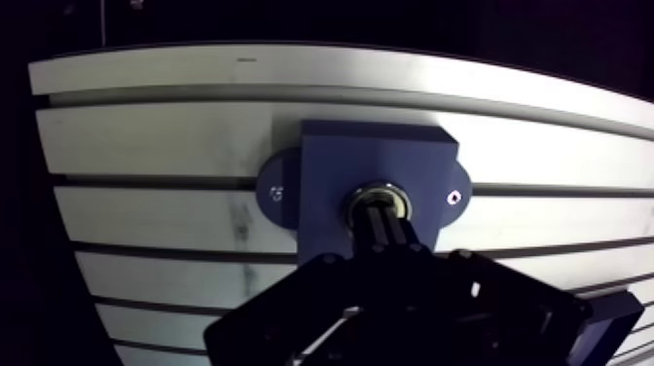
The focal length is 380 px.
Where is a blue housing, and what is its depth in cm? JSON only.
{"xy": [331, 161], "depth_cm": 16.9}
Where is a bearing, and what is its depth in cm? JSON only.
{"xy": [399, 198], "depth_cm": 17.5}
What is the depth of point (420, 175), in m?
0.175
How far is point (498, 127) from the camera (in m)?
0.191
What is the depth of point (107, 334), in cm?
25.7
